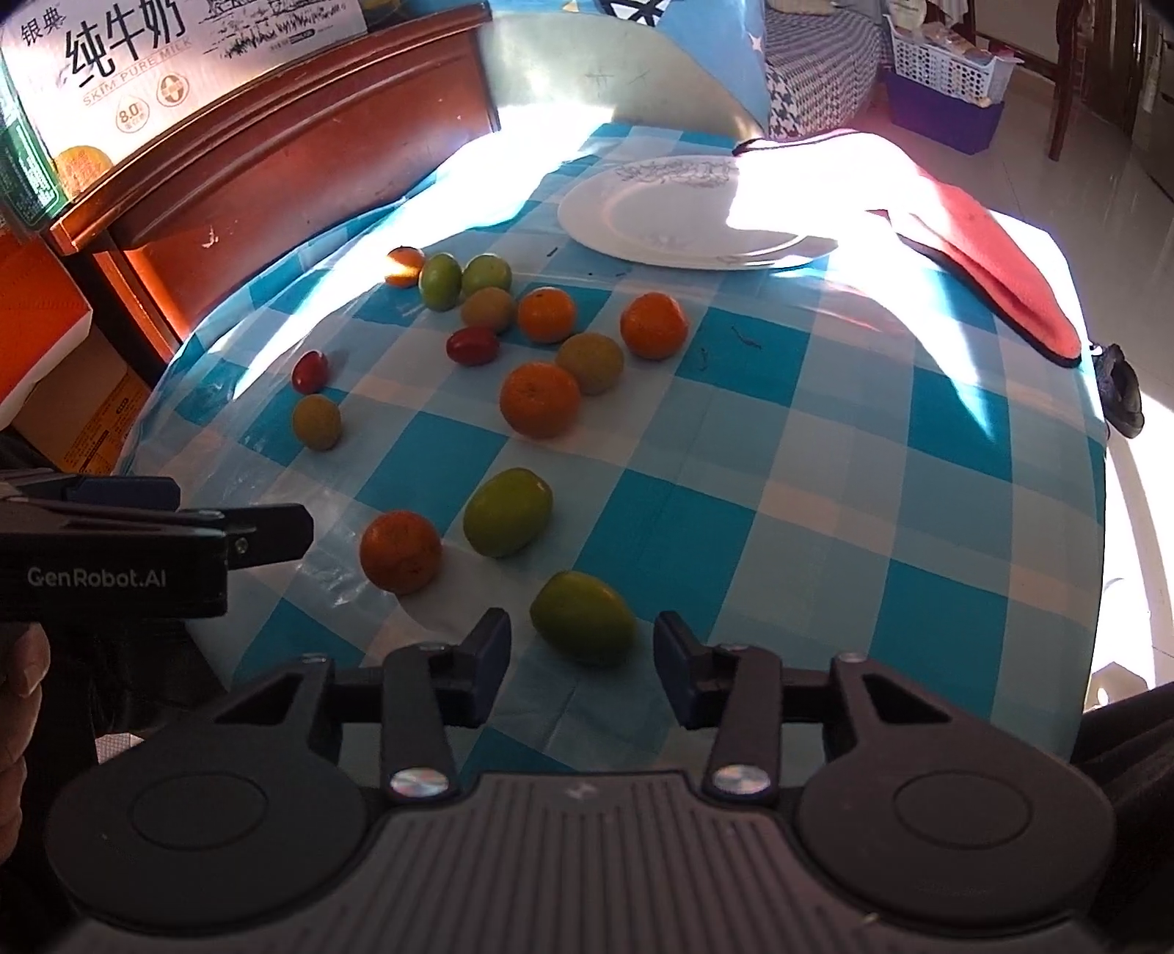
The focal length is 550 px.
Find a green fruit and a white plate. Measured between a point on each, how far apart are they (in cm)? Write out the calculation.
Green fruit: pixel (507, 511), depth ≈ 19.5 cm
White plate: pixel (666, 213), depth ≈ 34.3 cm
Offset across the image ≈ 22.0 cm
Depth offset = 34.3 − 19.5 = 14.8 cm
Distance = √(offset across the image² + depth offset²) = √(22.0² + 14.8²) = 26.5 cm
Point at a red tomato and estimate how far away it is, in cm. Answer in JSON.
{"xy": [470, 346], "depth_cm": 26.9}
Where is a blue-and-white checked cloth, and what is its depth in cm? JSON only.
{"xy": [858, 465], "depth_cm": 20.7}
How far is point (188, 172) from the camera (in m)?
0.274
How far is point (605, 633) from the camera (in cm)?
16.8
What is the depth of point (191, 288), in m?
0.324
